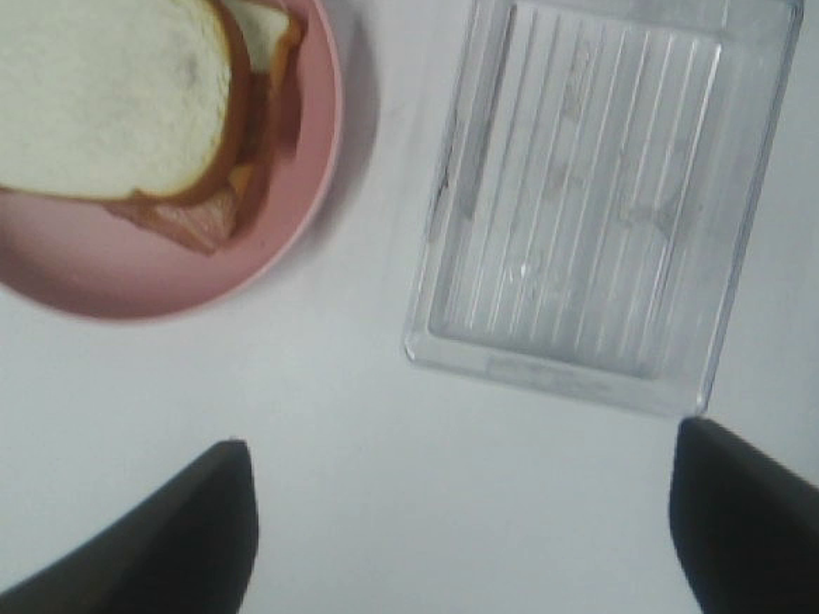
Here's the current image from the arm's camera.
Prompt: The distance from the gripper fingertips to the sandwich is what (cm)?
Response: The sandwich sits 24.3 cm from the gripper's fingertips.

